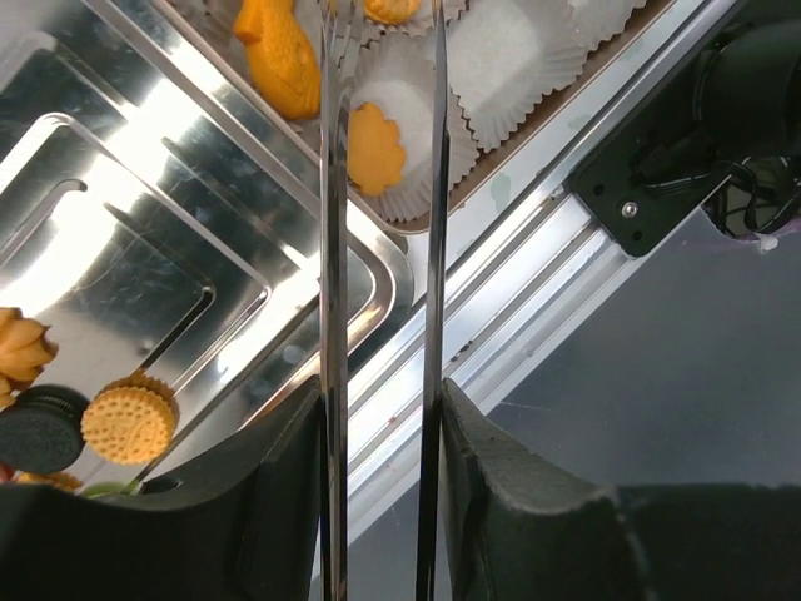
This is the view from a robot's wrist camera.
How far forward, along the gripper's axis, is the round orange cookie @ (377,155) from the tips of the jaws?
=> Approximately 130 mm.
